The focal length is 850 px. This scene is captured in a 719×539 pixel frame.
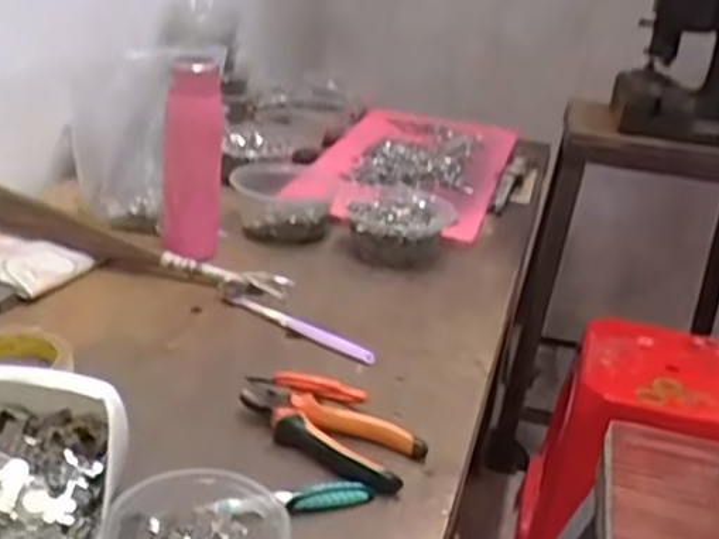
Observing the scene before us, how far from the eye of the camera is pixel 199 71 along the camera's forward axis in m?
0.88

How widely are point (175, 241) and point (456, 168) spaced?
0.53 meters

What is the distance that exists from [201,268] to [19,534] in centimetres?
42.0

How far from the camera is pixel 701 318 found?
197.9 centimetres

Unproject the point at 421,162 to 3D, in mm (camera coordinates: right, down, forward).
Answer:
(97, -166, 1333)

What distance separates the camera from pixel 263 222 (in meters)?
1.02

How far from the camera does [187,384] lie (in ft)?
2.36

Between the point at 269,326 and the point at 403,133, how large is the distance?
72.9 centimetres

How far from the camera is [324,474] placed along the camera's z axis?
0.63 m

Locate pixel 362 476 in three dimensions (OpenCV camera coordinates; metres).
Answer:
(0.002, 0.151, 0.623)

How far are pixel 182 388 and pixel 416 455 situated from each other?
0.20m

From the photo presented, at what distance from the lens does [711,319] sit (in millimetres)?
1968

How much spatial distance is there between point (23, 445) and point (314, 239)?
528 mm

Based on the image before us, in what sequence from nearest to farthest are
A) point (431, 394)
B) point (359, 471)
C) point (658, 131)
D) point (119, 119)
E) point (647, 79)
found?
point (359, 471), point (431, 394), point (119, 119), point (658, 131), point (647, 79)

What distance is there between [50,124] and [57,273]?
221mm

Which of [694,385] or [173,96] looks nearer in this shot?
[173,96]

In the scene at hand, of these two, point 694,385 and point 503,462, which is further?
point 503,462

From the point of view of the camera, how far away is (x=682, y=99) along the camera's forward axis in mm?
1739

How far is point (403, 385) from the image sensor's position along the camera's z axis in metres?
0.77

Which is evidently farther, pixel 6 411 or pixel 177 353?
pixel 177 353

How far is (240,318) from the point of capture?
0.85 meters

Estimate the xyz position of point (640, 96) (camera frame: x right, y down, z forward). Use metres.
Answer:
(0.560, -0.345, 1.714)

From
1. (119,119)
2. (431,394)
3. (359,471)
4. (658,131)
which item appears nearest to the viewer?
(359,471)
